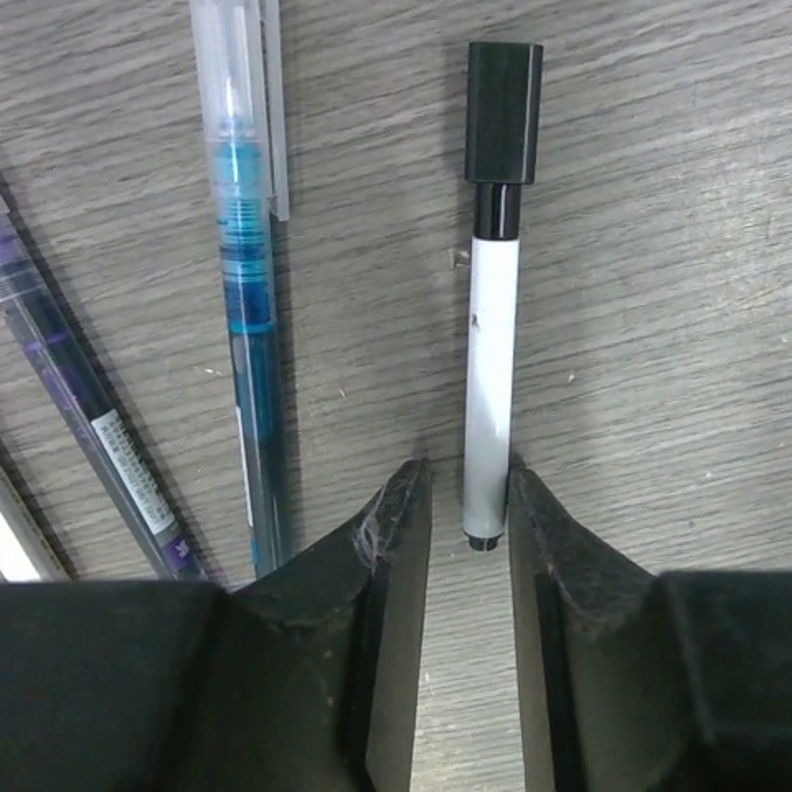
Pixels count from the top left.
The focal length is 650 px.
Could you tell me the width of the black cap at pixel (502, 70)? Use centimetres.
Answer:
My estimate is 1.2 cm.
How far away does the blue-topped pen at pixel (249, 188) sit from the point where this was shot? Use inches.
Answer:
The blue-topped pen at pixel (249, 188) sits about 4.7 in away.
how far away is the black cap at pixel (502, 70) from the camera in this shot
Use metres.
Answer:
It's roughly 0.109 m from the lens.
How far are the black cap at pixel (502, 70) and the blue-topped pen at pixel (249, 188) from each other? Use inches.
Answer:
Roughly 2.0 in in a straight line.
